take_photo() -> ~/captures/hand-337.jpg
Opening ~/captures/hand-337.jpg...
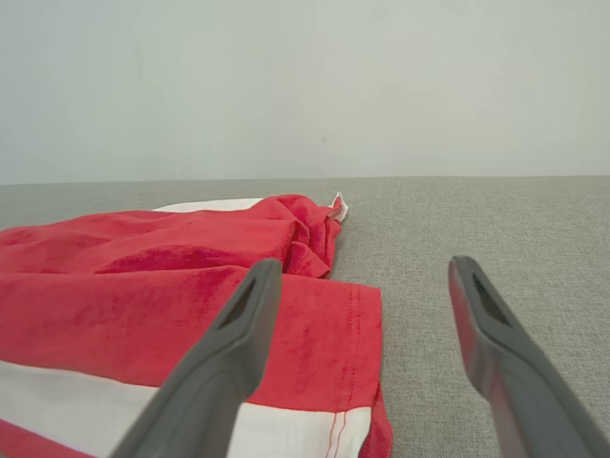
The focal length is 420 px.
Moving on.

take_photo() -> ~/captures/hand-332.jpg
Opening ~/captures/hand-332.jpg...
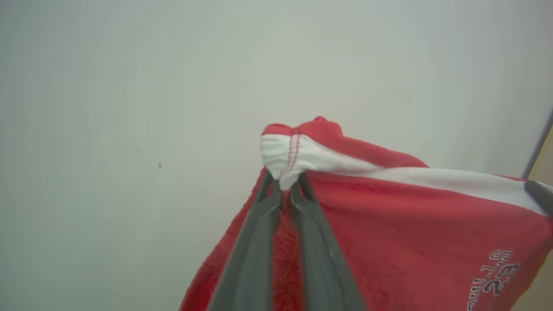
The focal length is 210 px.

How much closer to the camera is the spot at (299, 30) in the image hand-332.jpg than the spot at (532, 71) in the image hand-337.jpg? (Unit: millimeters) 177
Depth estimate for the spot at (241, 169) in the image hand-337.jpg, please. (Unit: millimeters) 735
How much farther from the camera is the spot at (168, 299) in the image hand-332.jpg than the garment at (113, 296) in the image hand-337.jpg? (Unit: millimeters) 151
